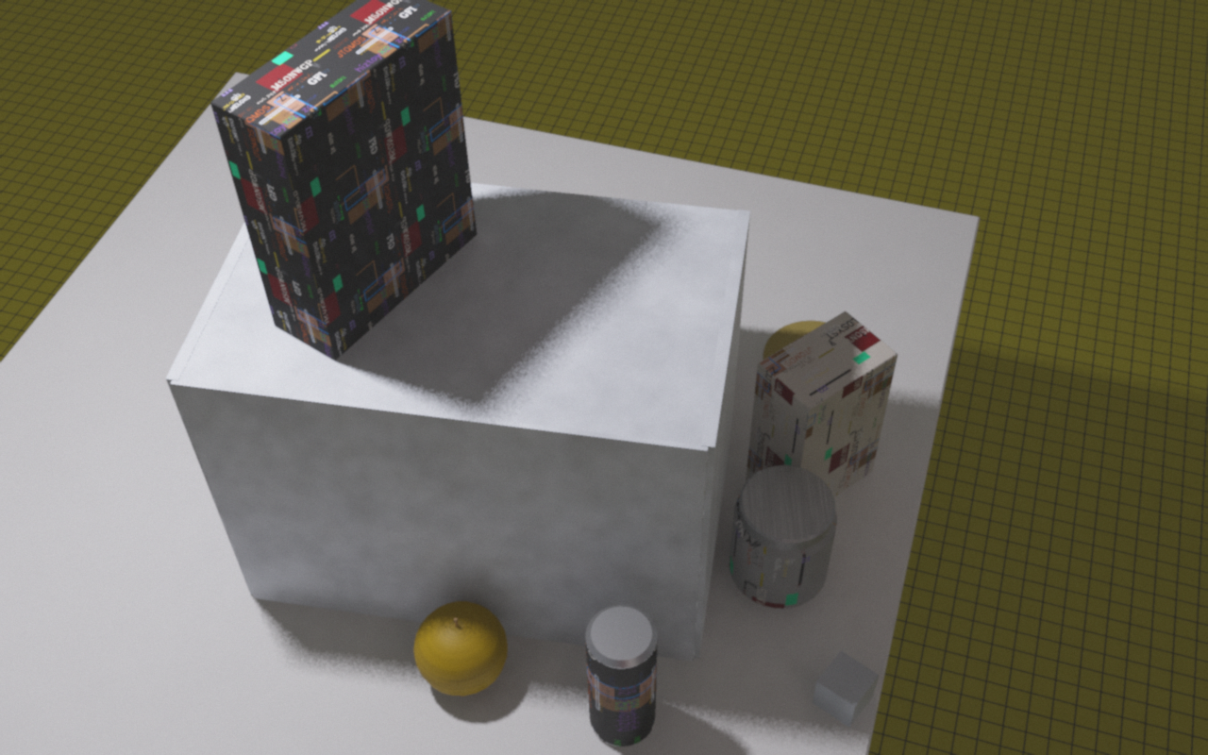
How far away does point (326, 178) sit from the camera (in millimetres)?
880

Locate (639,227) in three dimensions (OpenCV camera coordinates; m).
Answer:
(0.028, -0.117, 1.067)

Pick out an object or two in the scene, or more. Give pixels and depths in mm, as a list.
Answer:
- jar (782,536): 1095 mm

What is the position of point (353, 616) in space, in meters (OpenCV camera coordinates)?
(-0.214, 0.205, 1.170)

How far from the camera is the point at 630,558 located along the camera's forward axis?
1.04m

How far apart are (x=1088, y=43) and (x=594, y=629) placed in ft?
7.07

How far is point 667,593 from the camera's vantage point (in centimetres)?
106.4

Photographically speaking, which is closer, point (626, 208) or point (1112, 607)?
point (626, 208)

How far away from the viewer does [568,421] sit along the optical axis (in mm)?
940

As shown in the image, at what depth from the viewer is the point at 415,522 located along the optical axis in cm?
104.9

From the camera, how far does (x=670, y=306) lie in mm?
1011

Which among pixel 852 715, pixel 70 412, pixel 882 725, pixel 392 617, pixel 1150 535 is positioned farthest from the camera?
pixel 1150 535

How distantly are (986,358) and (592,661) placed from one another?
1.36m

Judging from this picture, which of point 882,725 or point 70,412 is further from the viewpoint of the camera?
point 882,725

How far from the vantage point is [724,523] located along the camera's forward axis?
1.23m

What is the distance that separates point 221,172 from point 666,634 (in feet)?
2.60

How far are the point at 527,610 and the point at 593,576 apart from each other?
8.6 centimetres

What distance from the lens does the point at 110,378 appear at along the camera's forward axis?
1.35 metres
